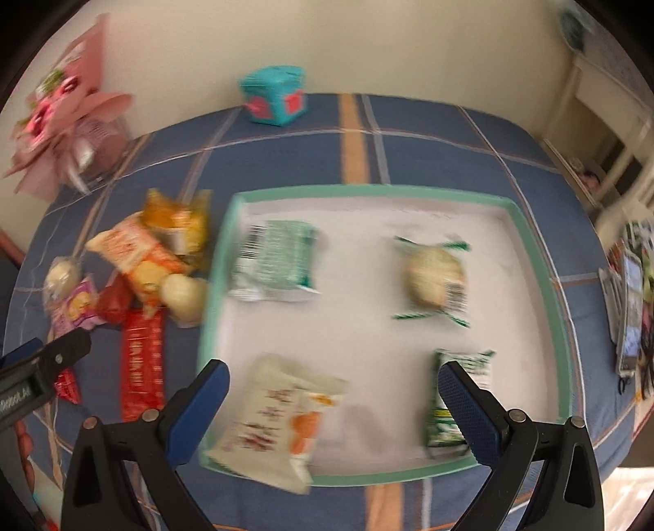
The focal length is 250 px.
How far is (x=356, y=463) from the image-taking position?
5.67 inches

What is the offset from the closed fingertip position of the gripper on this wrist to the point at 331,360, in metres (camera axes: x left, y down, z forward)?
(0.001, 0.016, 0.047)

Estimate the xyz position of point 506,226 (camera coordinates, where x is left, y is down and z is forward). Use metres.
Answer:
(-0.193, -0.068, 0.223)

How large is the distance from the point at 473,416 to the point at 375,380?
10.4 cm

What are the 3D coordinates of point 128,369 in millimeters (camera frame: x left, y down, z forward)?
(183, 74, 162)

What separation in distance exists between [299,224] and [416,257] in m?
0.10

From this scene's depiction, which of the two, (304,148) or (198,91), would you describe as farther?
(198,91)

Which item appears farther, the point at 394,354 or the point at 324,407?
the point at 394,354

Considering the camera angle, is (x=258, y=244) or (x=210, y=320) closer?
(x=210, y=320)

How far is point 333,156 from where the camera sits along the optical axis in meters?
0.27

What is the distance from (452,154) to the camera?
276mm

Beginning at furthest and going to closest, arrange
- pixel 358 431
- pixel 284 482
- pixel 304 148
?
pixel 304 148, pixel 358 431, pixel 284 482

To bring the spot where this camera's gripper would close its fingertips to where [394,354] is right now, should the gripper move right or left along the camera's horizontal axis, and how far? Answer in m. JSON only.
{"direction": "right", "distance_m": 0.045}

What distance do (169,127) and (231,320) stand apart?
18.41 inches

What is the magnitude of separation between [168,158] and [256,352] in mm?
344

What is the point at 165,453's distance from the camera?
49 millimetres

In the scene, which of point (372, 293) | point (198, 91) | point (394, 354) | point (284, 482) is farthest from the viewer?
point (198, 91)

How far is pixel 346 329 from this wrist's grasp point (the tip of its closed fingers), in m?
0.06

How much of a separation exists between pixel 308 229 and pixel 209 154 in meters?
0.23

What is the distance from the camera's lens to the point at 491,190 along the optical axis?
0.819ft

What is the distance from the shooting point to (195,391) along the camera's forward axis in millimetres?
75

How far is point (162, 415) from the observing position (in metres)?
0.06

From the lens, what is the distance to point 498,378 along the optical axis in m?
0.16

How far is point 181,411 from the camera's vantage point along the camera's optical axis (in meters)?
0.06

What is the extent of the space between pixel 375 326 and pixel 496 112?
0.54 m

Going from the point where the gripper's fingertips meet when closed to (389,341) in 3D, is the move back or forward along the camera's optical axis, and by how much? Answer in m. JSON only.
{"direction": "forward", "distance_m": 0.051}

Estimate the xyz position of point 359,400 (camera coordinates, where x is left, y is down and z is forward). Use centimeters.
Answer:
(-2.0, 8.0, 16.4)
